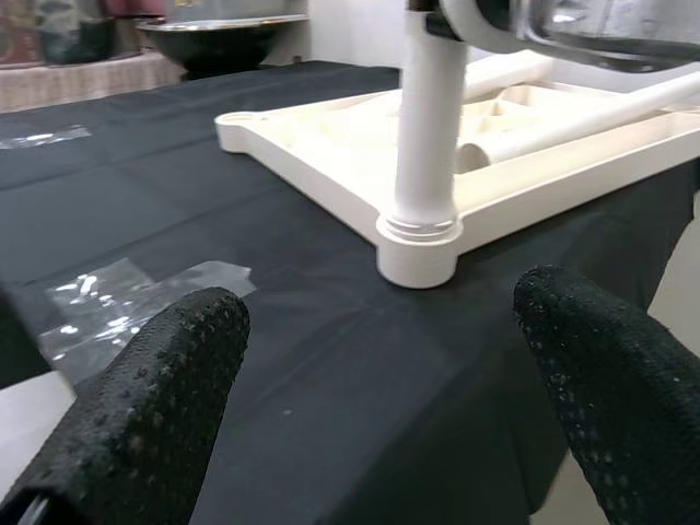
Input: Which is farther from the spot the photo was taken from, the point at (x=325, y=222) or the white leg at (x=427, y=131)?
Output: The point at (x=325, y=222).
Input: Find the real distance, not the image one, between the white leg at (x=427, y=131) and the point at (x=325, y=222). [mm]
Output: 144 millimeters.
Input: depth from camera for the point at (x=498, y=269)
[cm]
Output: 30.0 centimeters.
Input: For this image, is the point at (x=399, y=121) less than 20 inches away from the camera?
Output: Yes.
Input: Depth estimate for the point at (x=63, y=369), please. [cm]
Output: 23.1 centimeters.
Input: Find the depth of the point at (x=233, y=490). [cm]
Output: 17.3 centimeters.
